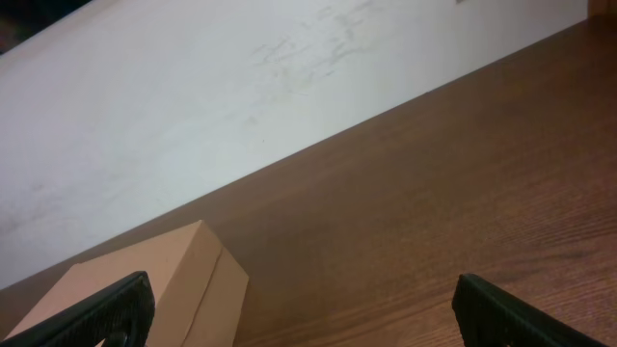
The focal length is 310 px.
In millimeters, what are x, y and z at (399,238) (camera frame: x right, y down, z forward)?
(99, 70, 329)

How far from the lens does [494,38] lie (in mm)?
562

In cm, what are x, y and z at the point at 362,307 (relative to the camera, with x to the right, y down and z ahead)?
(5.1, 12.3, 28.2)

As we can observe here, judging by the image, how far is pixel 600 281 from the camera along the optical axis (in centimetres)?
21.7

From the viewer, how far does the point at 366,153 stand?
50.6 centimetres

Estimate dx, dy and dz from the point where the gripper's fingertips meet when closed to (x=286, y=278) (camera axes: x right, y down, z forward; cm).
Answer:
(-2.1, 8.5, 26.0)

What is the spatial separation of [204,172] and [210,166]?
0.060 ft

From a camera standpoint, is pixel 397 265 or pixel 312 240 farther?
pixel 312 240

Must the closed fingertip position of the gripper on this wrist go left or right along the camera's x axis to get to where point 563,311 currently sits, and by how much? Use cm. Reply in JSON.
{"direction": "right", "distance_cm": 17.7}

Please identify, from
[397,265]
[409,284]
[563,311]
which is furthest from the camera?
[397,265]

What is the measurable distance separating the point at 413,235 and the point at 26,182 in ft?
2.423

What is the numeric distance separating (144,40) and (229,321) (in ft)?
1.542

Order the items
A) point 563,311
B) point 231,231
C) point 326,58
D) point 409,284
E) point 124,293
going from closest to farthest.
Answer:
1. point 124,293
2. point 563,311
3. point 409,284
4. point 231,231
5. point 326,58

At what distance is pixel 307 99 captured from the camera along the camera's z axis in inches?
23.24

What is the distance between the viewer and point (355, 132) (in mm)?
590

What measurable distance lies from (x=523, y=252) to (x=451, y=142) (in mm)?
205

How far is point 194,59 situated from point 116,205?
36.2 centimetres

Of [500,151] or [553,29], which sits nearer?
[500,151]

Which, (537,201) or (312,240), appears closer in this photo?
(537,201)

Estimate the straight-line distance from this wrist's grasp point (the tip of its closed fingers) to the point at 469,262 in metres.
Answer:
0.232

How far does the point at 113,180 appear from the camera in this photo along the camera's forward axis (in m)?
0.636

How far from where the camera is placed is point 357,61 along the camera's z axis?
564 millimetres

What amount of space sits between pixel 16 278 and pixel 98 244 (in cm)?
23.2

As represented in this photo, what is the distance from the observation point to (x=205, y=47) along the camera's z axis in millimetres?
536

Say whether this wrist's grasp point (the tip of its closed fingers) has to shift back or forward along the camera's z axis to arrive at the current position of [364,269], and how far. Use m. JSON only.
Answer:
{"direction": "forward", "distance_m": 0.222}

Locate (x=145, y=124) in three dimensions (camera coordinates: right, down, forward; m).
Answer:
(-0.303, -0.090, 0.589)

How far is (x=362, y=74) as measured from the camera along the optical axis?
1.889ft
